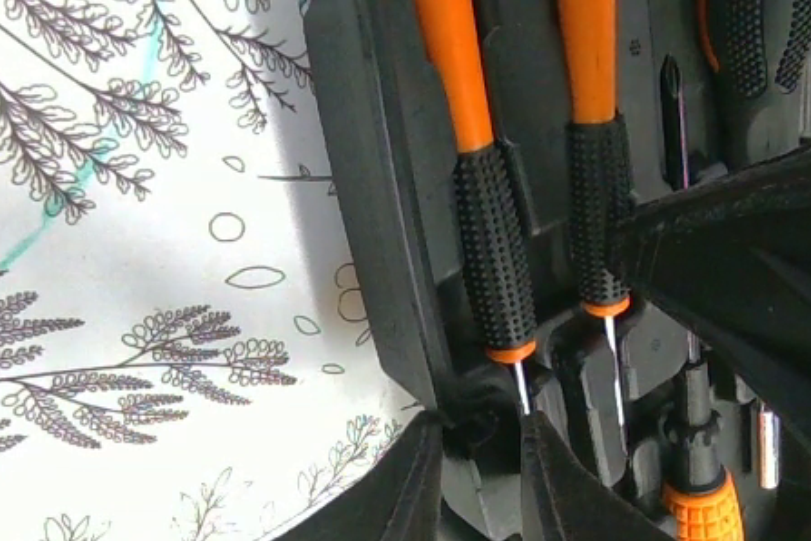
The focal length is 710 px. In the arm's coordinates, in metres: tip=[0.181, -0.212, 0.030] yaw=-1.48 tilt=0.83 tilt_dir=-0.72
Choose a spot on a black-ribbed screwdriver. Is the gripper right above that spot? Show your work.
Black-ribbed screwdriver: pixel (590, 204)
Spot straight below the gripper: (477, 424)
Error right in the image ~ 0.030 m
Error up in the image ~ 0.043 m
Image right, in the arm's axes = (cos(yaw), sin(yaw)) = (cos(-1.48), sin(-1.48)) = (0.091, -0.996)
Image up, in the arm's axes = (-sin(yaw), cos(yaw)) = (0.996, 0.091)
Move = error right * image right + error up * image up = 0.030 * (0.091, -0.996) + 0.043 * (0.996, 0.091) = (0.046, -0.026) m
New position = tip + move = (0.181, -0.212) + (0.046, -0.026) = (0.227, -0.238) m
Distance to move = sqrt(0.046**2 + (-0.026)**2) = 0.053 m
Lined up (within 0.02 m)? 0.053 >= 0.02, so no
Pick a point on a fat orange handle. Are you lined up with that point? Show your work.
Fat orange handle: pixel (712, 534)
Spot straight below the gripper: (477, 424)
Error right in the image ~ 0.084 m
Error up in the image ~ -0.061 m
Image right, in the arm's axes = (cos(yaw), sin(yaw)) = (cos(-1.48), sin(-1.48)) = (0.091, -0.996)
Image up, in the arm's axes = (-sin(yaw), cos(yaw)) = (0.996, 0.091)
Move = error right * image right + error up * image up = 0.084 * (0.091, -0.996) + (-0.061) * (0.996, 0.091) = (-0.053, -0.089) m
New position = tip + move = (0.181, -0.212) + (-0.053, -0.089) = (0.128, -0.301) m
Distance to move = sqrt((-0.053)**2 + (-0.089)**2) = 0.104 m
Lined up (within 0.02 m)? 0.104 >= 0.02, so no
